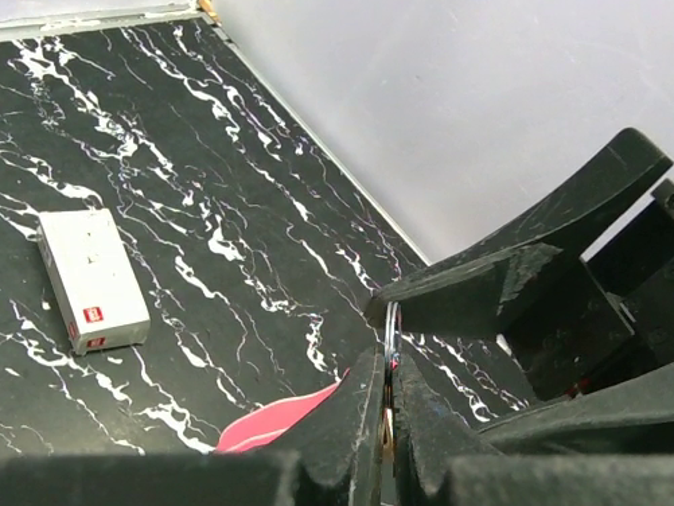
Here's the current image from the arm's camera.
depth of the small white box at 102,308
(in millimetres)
406 millimetres.
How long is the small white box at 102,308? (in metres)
0.118 metres.
